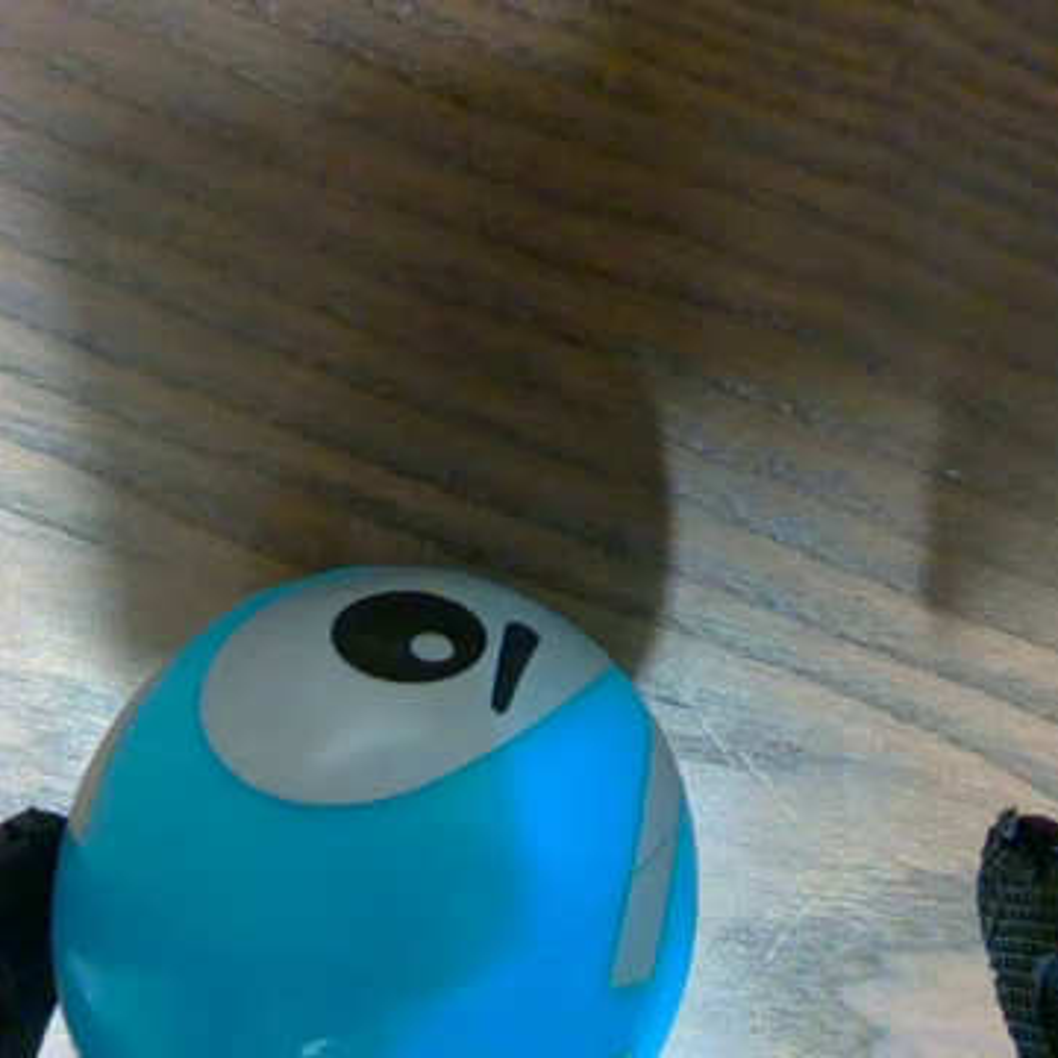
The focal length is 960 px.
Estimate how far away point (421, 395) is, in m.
0.107
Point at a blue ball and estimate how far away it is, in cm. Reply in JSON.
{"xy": [380, 856], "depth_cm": 6.9}
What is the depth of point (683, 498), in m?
0.112
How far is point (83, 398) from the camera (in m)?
0.107
